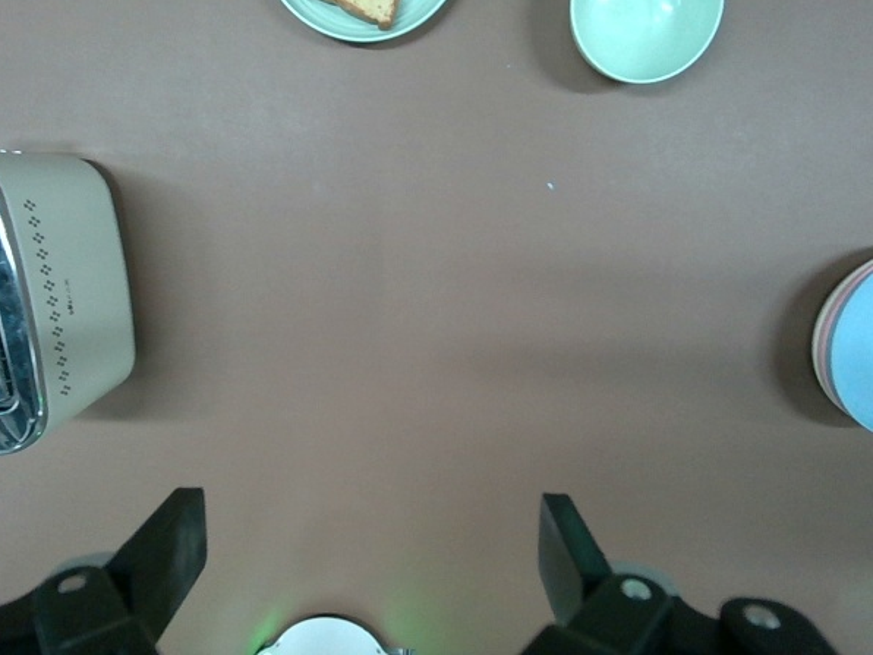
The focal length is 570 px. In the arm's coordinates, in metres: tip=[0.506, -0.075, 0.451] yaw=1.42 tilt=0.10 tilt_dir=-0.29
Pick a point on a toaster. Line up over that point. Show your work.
Toaster: at (34, 331)
Spot straight below the gripper: (405, 289)
Gap right in the picture ≈ -0.294 m
Gap up in the picture ≈ -0.002 m
Picture right, in the arm's axes = (cos(yaw), sin(yaw)) = (cos(1.42), sin(1.42)) = (0.150, 0.989)
Picture up, in the arm's axes = (-sin(yaw), cos(yaw)) = (-0.989, 0.150)
Move = gap right × picture right + gap up × picture up = -0.294 × (0.150, 0.989) + (-0.002) × (-0.989, 0.150) = (-0.042, -0.291) m
New position = tip + move = (0.506, -0.075) + (-0.042, -0.291) = (0.464, -0.366) m
Length of the move = √((-0.042)² + (-0.291)²) = 0.294 m
Lined up to begin with (within 0.02 m)? 0.294 ≥ 0.02, so no
